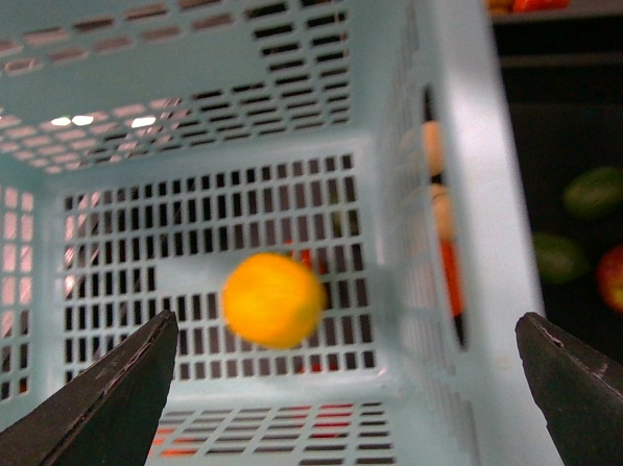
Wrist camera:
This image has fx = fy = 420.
camera to the spot at pixel (527, 278) distance pls
12.9 cm
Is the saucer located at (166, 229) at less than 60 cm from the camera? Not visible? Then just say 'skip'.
skip
Point to a lemon, then give the depth in cm. Not visible? Then just say 'skip'.
(273, 299), 28.2 cm
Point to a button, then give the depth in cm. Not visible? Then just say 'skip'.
skip
